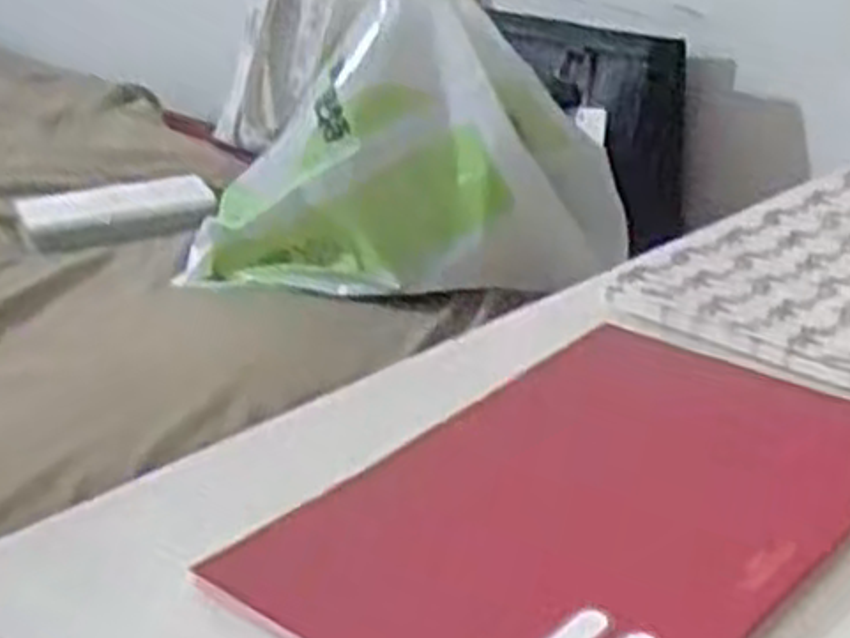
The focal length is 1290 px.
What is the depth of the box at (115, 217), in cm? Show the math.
Edges: (18, 228), (217, 198)
Real size ≈ 18.1 cm
Size in pixels = √((217 − 18)² + (228 − 198)²) = 201 px
Depth = focal length × real size / size in pixels = 1290 × 18.1 / 201 = 116.2 cm
